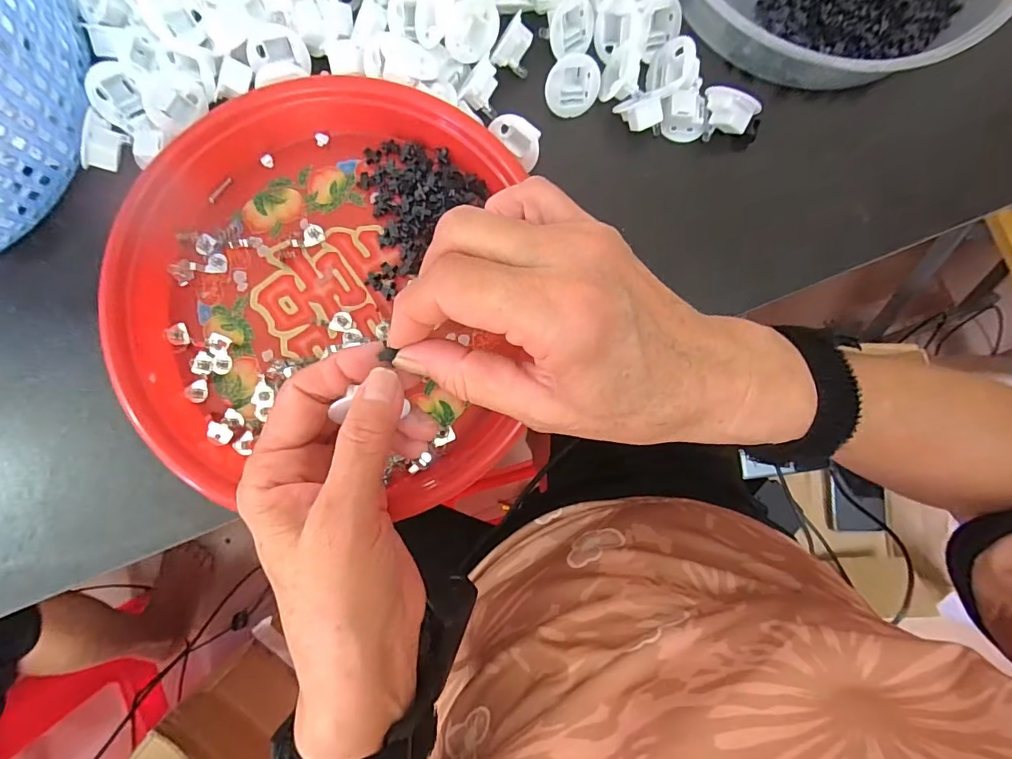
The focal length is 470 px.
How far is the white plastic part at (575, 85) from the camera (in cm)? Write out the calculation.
Edge pixels: (572, 53), (572, 118)
Real size ≈ 3.9 cm
Size in the image = 118 - 53 = 65 px
Depth = focal length × real size / size in the image = 470 × 3.9 / 65 = 28.2 cm
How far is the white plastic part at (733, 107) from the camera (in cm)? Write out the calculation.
Edge pixels: (706, 108), (762, 108)
Real size ≈ 3.3 cm
Size in the image = 762 - 706 = 56 px
Depth = focal length × real size / size in the image = 470 × 3.3 / 56 = 27.7 cm
